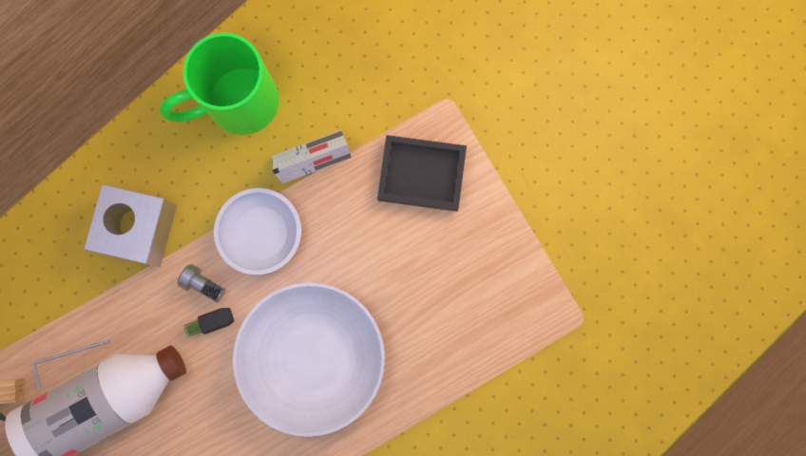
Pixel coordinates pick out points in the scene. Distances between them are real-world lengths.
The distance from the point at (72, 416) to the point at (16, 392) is 3 inches.
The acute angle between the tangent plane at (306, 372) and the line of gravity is 90 deg.
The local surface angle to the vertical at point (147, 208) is 90 deg.
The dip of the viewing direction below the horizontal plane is 83 deg.
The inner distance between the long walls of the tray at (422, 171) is 2 inches.
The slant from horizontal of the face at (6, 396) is 0 deg.
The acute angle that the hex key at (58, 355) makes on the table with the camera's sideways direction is 17 deg.
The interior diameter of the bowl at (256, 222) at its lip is 3 inches.
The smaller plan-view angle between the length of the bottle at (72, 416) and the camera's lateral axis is 29 deg.
